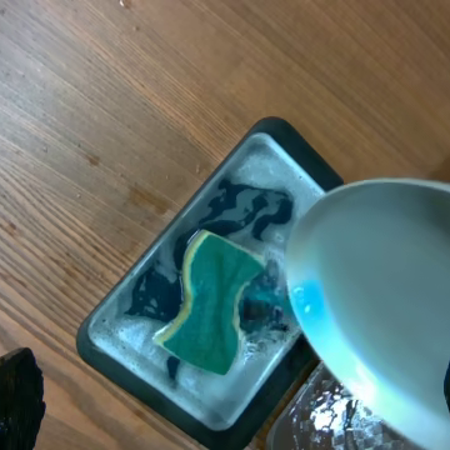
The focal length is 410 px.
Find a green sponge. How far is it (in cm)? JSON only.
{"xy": [213, 300], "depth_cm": 38.5}
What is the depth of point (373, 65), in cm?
45.0
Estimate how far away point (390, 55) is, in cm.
45.8
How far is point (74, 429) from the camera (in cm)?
35.6
